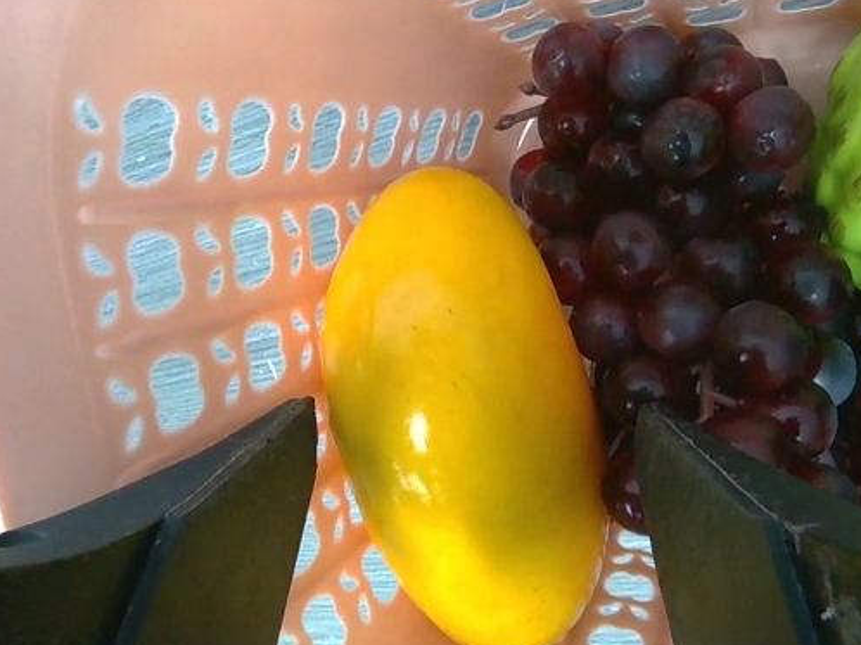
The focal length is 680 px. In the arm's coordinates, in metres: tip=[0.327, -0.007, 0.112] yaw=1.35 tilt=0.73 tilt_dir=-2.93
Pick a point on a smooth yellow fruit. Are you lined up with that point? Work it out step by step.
Smooth yellow fruit: at (460, 400)
Spot straight below the gripper: (473, 412)
Gap right in the image ≈ 0.002 m
Gap up in the image ≈ 0.007 m
Image right, in the arm's axes = (cos(yaw), sin(yaw)) = (cos(1.35), sin(1.35)) = (0.219, 0.976)
Image up, in the arm's axes = (-sin(yaw), cos(yaw)) = (-0.976, 0.219)
Move = gap right · image right + gap up · image up = 0.002 · (0.219, 0.976) + 0.007 · (-0.976, 0.219) = (-0.006, 0.003) m
Target = tip + move = (0.327, -0.007) + (-0.006, 0.003) = (0.321, -0.004) m
Distance to move = √((-0.006)² + 0.003²) = 0.007 m
Lined up (within 0.02 m)? 0.007 < 0.02, so yes
